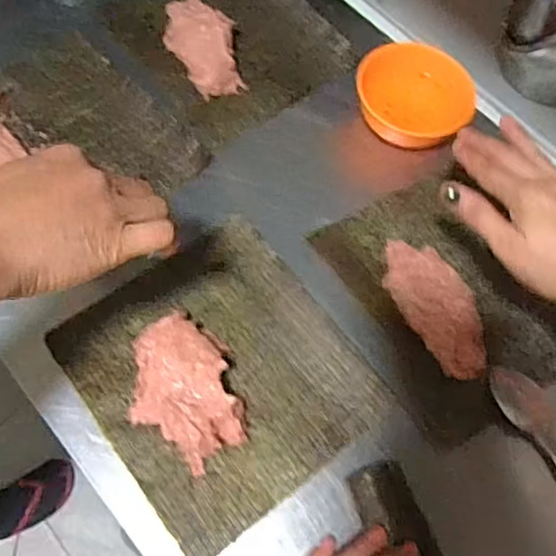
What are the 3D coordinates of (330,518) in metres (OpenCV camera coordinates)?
(0.037, 0.168, 0.433)

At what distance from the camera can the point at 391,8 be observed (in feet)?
2.16

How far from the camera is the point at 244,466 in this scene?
0.44 metres

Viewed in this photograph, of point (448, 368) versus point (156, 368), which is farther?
point (448, 368)

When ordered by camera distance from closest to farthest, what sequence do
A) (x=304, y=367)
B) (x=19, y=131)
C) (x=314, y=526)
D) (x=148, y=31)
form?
1. (x=314, y=526)
2. (x=304, y=367)
3. (x=19, y=131)
4. (x=148, y=31)

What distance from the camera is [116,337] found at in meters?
0.46

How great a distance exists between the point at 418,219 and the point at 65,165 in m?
0.32

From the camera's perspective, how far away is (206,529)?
1.365 ft

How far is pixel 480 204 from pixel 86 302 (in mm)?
301

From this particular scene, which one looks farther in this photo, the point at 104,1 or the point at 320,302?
the point at 104,1

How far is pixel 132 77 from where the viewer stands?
567 millimetres

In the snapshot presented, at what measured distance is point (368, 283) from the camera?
0.50 meters

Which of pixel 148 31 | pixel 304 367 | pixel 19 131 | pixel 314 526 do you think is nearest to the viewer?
pixel 314 526

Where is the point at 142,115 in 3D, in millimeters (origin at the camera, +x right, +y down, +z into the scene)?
(-125, -150, 552)

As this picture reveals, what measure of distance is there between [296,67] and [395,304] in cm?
25.8

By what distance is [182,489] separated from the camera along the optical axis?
0.43 meters

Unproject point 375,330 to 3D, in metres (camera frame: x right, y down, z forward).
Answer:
(0.077, 0.041, 0.488)

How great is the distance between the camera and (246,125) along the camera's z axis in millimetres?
561

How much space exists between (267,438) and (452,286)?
186 mm

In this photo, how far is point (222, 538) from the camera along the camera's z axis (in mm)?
416

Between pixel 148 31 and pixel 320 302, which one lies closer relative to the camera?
pixel 320 302

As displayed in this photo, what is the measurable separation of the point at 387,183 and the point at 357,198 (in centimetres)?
3.4

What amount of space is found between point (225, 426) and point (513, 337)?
0.25 m
